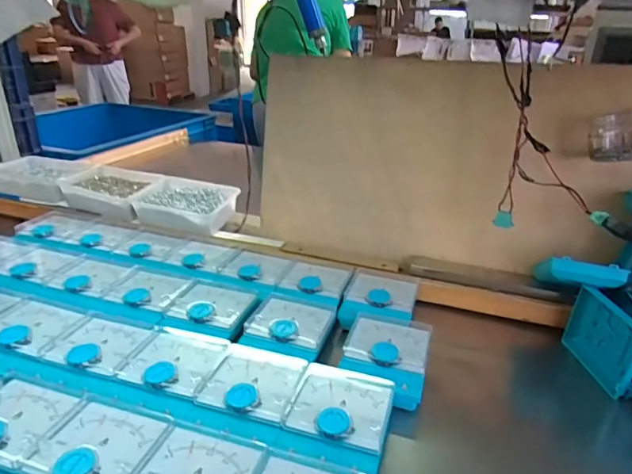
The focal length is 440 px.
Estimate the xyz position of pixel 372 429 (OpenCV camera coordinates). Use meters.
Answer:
(0.055, 0.186, 0.424)

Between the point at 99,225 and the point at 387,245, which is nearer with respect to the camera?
the point at 387,245

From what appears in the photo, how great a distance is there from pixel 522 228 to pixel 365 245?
24.4 centimetres

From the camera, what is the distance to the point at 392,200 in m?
0.701

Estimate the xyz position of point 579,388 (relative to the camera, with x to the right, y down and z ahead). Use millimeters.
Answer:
(359, 207, 584)

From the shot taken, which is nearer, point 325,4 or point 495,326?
point 495,326

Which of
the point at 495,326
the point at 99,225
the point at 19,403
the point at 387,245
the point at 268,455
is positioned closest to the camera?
the point at 268,455

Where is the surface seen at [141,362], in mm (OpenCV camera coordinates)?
(-194, 140, 504)

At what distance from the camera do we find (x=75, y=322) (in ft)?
1.858

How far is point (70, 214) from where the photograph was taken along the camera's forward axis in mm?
863

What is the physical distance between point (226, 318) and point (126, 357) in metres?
0.124

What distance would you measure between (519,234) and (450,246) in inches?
4.01

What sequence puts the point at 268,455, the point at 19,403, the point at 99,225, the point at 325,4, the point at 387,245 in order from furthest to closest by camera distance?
the point at 325,4 → the point at 99,225 → the point at 387,245 → the point at 19,403 → the point at 268,455

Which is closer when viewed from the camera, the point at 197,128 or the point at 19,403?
the point at 19,403

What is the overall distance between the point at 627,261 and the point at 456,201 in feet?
0.776

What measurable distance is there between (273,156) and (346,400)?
0.436 metres

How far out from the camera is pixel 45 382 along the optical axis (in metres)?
0.478

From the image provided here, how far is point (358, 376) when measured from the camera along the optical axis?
486 mm

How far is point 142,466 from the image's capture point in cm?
39.0

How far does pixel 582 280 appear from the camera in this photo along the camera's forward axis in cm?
55.5

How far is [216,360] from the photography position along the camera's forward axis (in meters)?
0.509

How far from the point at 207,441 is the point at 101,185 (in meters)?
0.655

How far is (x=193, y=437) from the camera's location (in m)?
0.416
